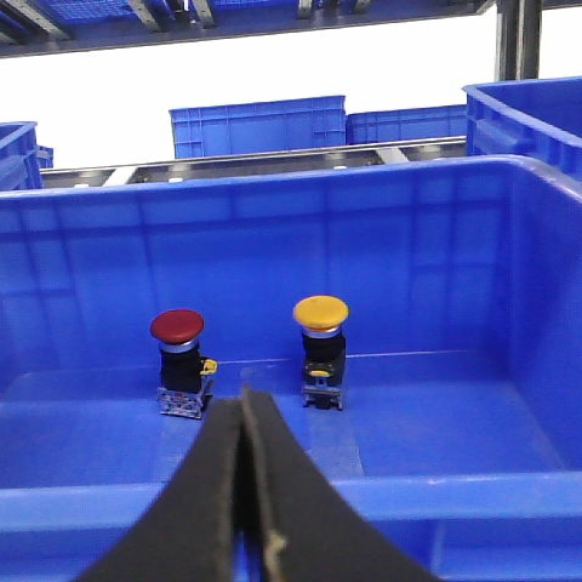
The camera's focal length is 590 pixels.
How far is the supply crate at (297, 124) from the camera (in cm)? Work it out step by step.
Physical size: about 39.5 cm
Opposite edges: (173, 134), (344, 120)
Size in pixels = sqrt((344 - 173)^2 + (134 - 120)^2) = 172 px
Depth = focal length * physical size / size in pixels = 590 * 39.5 / 172 = 135.5 cm
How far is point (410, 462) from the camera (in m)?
0.376
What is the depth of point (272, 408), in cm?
10.7
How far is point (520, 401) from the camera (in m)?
0.416
